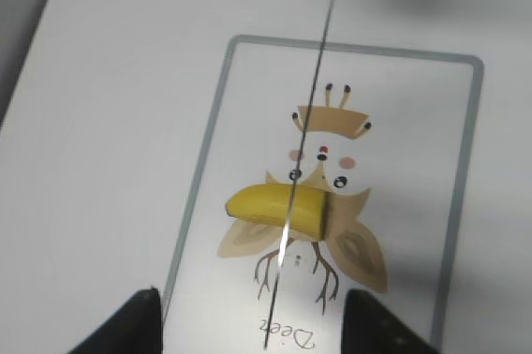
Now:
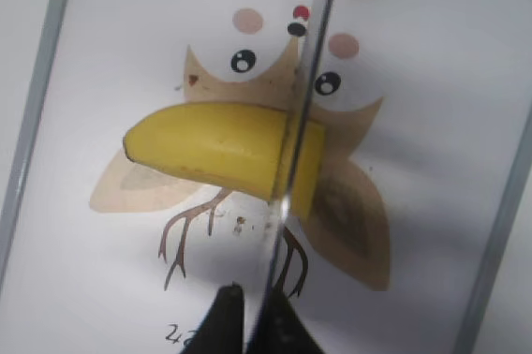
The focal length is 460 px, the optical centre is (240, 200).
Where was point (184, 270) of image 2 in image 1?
[268, 287]
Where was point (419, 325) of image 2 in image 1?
[408, 314]
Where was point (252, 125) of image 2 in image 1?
[299, 202]
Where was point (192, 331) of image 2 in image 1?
[275, 323]
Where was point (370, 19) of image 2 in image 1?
[359, 148]
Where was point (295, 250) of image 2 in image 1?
[330, 272]
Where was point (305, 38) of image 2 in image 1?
[327, 161]
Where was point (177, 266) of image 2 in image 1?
[264, 285]
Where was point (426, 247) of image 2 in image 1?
[406, 267]
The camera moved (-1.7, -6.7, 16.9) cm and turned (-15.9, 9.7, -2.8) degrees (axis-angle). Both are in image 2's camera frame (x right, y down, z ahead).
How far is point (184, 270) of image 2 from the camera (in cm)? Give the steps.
Match in image 1: (268, 287)
Lens distortion: small
Without the rotation = (268, 287) rotated by (15.9, -9.7, 2.8) degrees = (188, 157)
Shift in y = 157 - 270 = -113 px
Pixels from centre = 157 - 200 = -43 px
Depth = (focal length * move down - pixels from centre * move ahead) / shift = (460 * (-6.7) - (-43) * 16.9) / (-113) = (-3082 - (-726.7)) / (-113) = -2355.3 / (-113) = 20.8 cm
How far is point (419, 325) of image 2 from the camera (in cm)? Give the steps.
Match in image 1: (408, 314)
Lens distortion: small
Without the rotation = (408, 314) rotated by (15.9, -9.7, 2.8) degrees = (318, 187)
Shift in y = 187 - 325 = -138 px
Pixels from centre = 187 - 200 = -13 px
Depth = (focal length * move down - pixels from centre * move ahead) / shift = (460 * (-6.7) - (-13) * 16.9) / (-138) = (-3082 - (-219.7)) / (-138) = -2862.3 / (-138) = 20.7 cm
